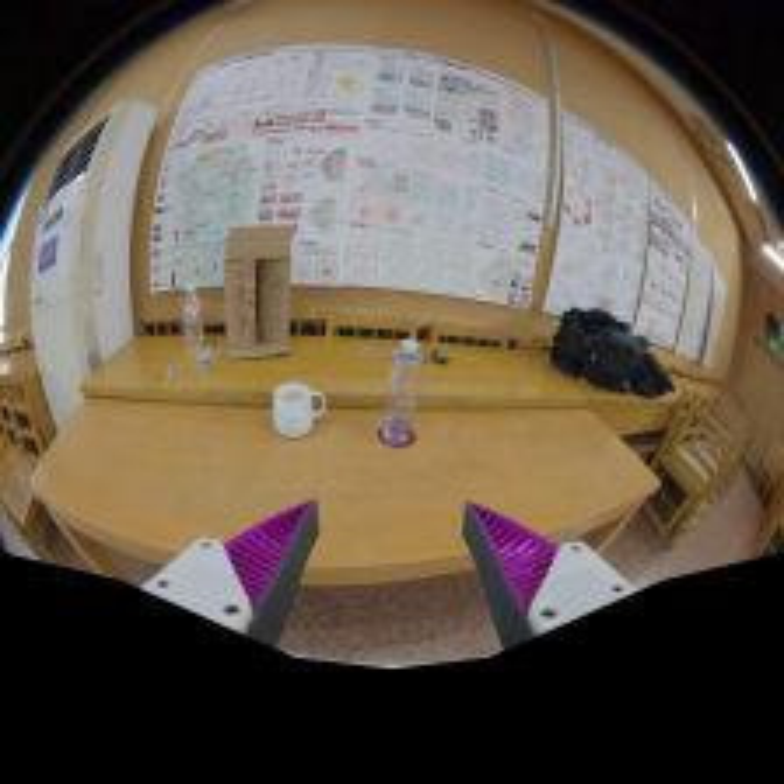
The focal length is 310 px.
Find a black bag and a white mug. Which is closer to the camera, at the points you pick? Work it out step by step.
Black bag: at (596, 348), depth ≈ 100.2 cm
White mug: at (292, 404), depth ≈ 61.1 cm
Compare the depths: 61.1 < 100.2
Closer: white mug
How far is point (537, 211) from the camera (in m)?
1.053
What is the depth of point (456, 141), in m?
0.871
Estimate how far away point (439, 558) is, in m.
0.438
